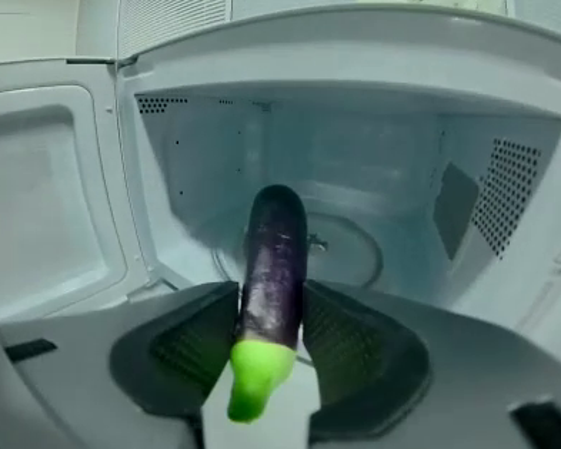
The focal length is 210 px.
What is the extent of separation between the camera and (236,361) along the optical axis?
10.8cm

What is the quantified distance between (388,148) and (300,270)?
291mm

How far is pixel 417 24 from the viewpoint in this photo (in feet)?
0.17

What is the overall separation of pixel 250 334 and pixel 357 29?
0.15 metres

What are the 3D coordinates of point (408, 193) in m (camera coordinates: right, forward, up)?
(0.211, 0.325, 0.044)

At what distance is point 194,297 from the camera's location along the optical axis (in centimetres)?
9.2

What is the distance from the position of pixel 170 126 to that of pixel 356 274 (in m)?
0.25

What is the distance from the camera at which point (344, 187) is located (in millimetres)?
378

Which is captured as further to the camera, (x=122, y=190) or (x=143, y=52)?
(x=122, y=190)

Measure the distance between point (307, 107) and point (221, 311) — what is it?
34.4 cm

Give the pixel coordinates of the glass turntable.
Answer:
(353, 247)

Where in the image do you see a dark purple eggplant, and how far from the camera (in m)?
(273, 244), 0.128 m

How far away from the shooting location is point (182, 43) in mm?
98

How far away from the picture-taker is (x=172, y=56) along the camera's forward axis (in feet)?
0.35

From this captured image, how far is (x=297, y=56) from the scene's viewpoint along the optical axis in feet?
0.26

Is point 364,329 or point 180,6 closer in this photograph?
point 364,329

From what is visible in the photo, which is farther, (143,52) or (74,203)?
(74,203)

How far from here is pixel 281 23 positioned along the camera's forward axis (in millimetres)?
72

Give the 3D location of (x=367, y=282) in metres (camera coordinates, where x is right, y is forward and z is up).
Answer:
(0.089, 0.219, -0.062)
